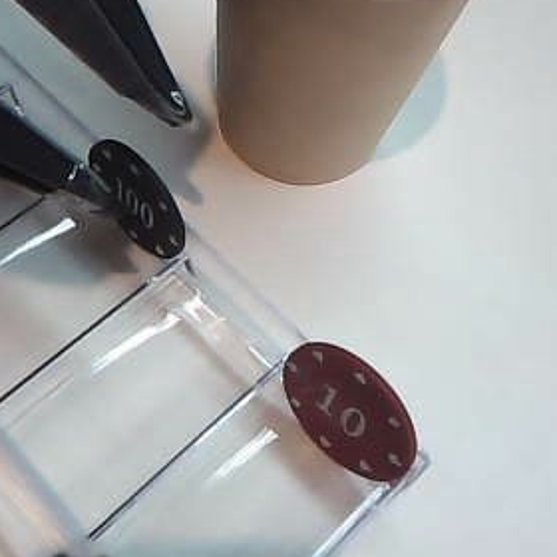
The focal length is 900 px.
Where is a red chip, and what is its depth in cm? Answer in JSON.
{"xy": [349, 408], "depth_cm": 21.8}
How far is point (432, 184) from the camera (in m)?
0.28
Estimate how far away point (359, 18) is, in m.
0.20
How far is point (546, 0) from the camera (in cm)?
32.5
